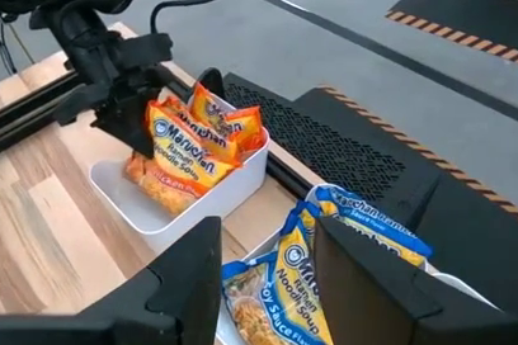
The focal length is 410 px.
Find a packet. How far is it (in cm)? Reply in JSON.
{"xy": [342, 204], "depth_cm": 41.5}
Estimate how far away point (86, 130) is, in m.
0.661
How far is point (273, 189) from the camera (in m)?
0.547
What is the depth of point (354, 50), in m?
2.056
